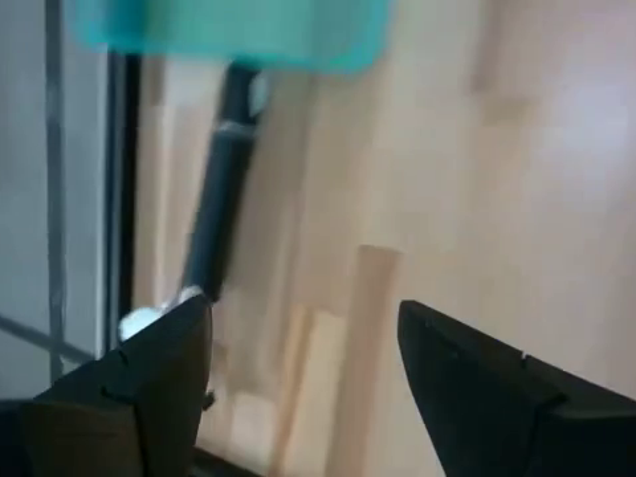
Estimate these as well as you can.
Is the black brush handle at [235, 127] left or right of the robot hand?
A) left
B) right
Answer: A
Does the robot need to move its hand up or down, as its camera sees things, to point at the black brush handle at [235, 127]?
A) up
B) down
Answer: A
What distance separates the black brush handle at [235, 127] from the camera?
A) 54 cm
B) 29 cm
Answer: B
